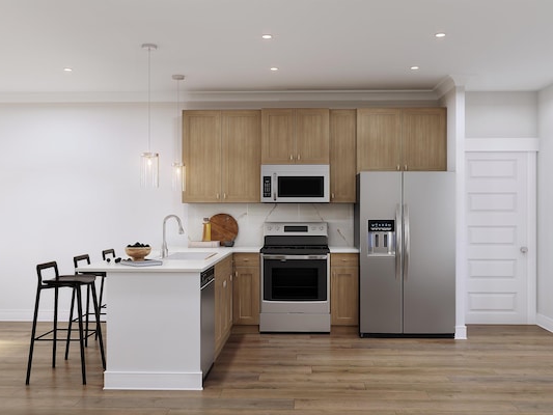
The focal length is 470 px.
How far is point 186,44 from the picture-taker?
3.99 metres

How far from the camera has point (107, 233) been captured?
5.80m

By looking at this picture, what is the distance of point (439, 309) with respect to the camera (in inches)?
193

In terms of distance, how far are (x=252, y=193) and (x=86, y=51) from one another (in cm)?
228

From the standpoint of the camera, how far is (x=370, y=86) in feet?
17.6

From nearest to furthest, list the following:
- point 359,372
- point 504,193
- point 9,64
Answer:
point 359,372 < point 9,64 < point 504,193

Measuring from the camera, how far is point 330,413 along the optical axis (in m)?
3.10

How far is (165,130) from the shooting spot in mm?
5795

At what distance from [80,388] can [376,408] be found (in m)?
2.21

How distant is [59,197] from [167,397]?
11.2 feet

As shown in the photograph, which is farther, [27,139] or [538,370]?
[27,139]

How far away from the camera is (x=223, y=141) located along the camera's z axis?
5.50 m

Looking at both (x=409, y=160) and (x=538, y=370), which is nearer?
(x=538, y=370)

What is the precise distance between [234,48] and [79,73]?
6.03ft

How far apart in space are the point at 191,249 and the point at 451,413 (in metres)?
3.33

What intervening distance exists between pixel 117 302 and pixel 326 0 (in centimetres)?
263

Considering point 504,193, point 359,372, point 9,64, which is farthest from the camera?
point 504,193

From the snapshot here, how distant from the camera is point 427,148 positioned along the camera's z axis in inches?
209

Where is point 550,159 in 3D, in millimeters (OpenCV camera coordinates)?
(3048, -537, 5129)

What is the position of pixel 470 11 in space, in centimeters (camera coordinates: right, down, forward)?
(136, -137, 325)

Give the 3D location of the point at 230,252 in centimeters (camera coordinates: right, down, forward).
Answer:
(-49, 49, 507)

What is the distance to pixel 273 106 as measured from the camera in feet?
18.9

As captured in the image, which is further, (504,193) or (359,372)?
(504,193)
